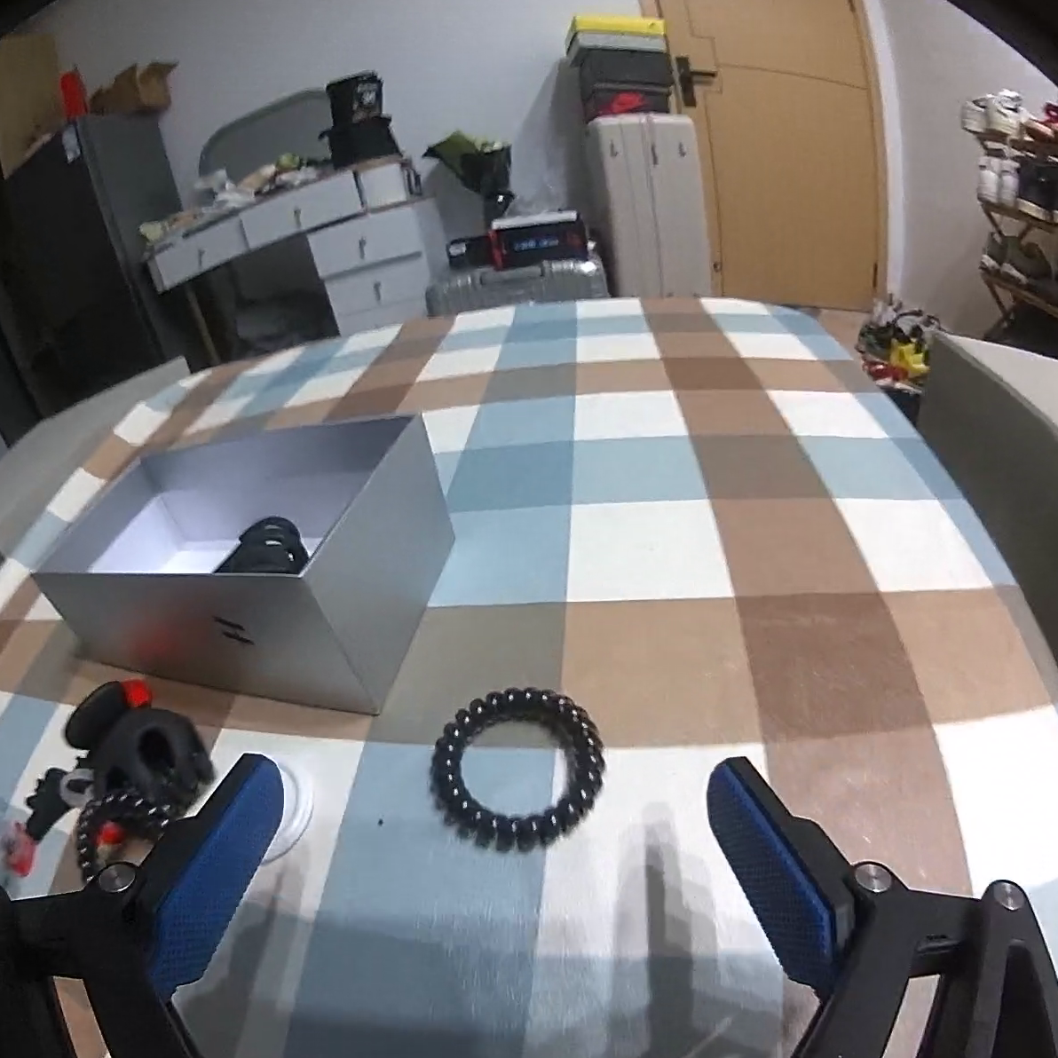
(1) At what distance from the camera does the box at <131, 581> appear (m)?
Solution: 0.165 m
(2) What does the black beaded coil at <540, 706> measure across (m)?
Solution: 0.051 m
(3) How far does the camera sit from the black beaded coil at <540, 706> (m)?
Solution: 0.169 m
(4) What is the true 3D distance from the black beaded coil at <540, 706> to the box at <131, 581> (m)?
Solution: 0.150 m
